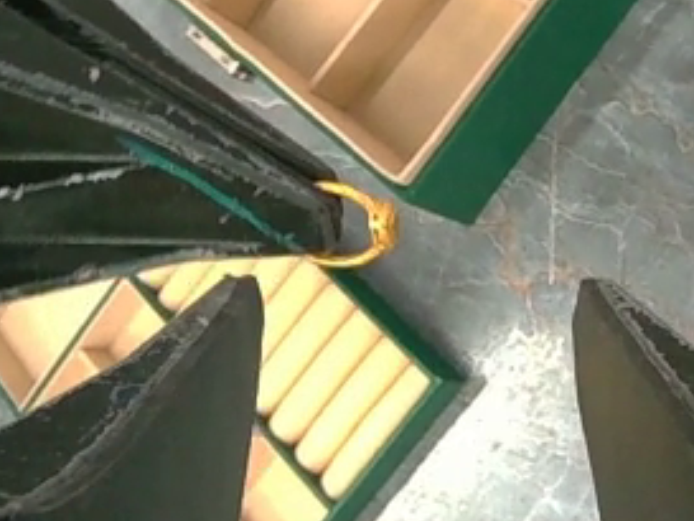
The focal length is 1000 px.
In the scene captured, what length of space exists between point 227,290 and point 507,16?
0.290 metres

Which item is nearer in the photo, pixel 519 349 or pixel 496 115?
pixel 496 115

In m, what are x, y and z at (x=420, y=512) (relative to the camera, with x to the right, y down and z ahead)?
(0.030, 0.098, 0.399)

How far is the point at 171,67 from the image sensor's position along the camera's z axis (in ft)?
0.593

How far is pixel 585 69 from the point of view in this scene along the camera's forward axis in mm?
384

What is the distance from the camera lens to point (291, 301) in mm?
418

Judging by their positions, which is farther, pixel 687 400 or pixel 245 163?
pixel 245 163

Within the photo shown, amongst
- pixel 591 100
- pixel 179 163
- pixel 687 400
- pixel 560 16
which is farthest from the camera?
pixel 591 100

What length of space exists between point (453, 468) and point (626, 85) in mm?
164

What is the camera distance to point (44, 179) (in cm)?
18.4

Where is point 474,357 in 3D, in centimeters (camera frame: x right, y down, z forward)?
(5.1, 3.8, 39.5)

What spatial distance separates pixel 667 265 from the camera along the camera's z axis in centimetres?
36.1

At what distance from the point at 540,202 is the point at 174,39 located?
8.31 inches

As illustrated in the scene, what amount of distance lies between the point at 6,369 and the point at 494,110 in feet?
0.903

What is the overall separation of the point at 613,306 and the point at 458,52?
0.297 meters

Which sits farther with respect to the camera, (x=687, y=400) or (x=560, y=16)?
(x=560, y=16)

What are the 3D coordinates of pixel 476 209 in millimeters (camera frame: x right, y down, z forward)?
(52, -21, 396)

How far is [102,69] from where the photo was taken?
171 mm

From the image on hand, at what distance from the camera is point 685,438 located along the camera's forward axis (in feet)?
0.288

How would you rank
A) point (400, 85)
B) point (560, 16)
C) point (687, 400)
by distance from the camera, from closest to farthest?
point (687, 400) → point (560, 16) → point (400, 85)

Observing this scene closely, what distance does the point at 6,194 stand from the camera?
18.5 cm

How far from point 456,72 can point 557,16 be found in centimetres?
7.2

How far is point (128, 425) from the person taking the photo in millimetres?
95
